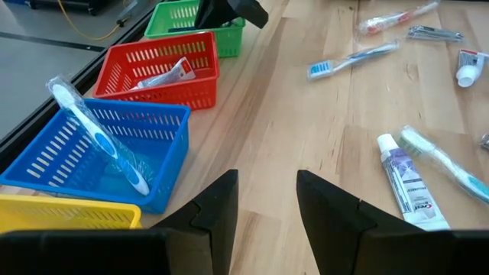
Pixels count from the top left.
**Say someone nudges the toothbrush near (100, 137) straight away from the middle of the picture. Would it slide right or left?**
left

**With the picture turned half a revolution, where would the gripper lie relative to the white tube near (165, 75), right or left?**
left

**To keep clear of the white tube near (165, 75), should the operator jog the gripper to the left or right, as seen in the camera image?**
right

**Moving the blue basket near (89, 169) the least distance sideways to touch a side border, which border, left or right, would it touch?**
left

